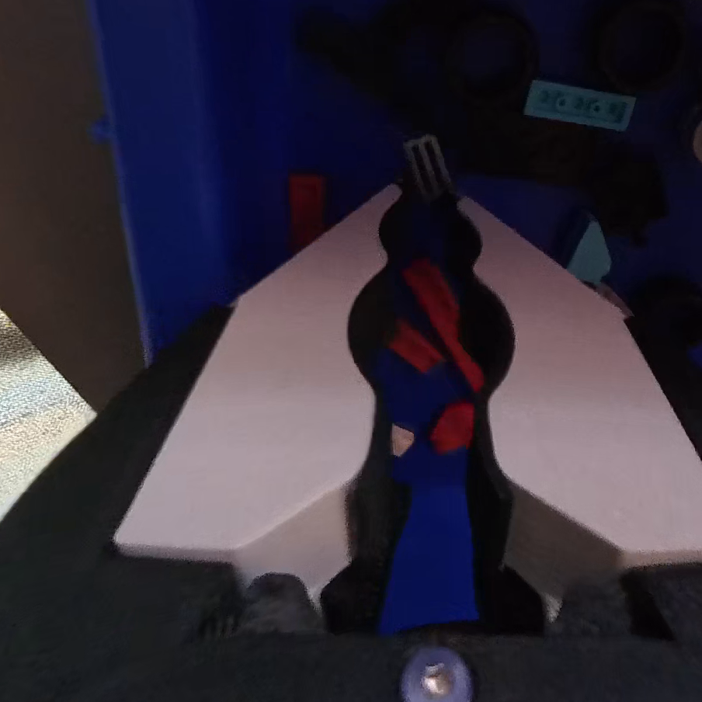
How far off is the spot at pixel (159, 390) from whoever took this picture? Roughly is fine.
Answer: Approximately 9 centimetres.
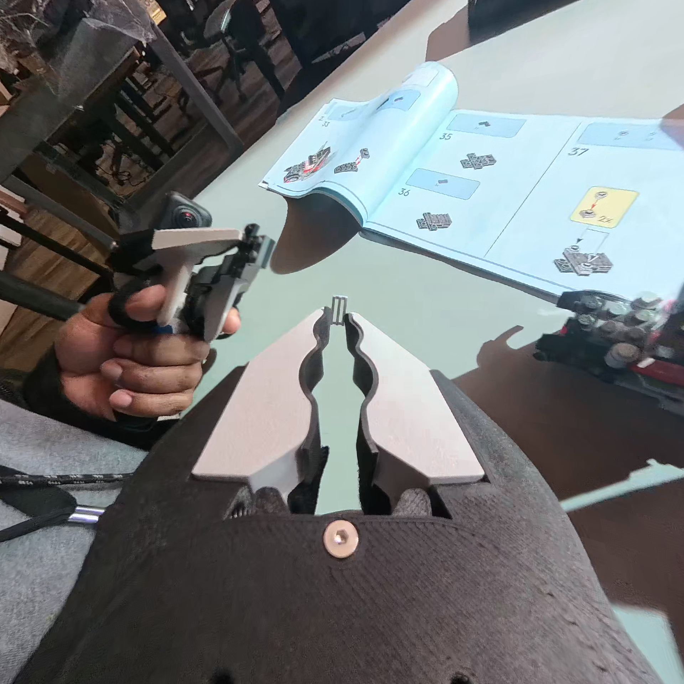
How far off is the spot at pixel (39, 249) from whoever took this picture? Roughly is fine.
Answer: Approximately 367 centimetres.
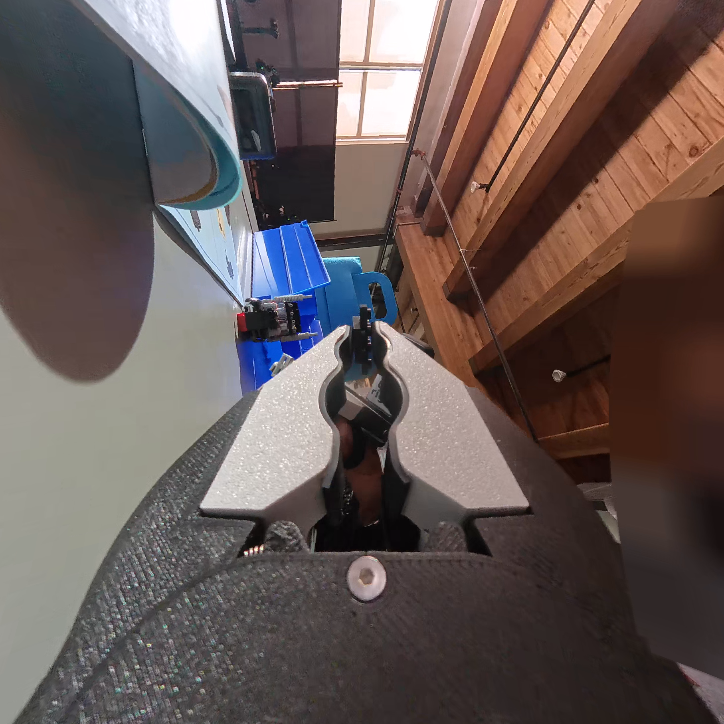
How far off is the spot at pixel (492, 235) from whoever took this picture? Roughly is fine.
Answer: Approximately 358 centimetres.
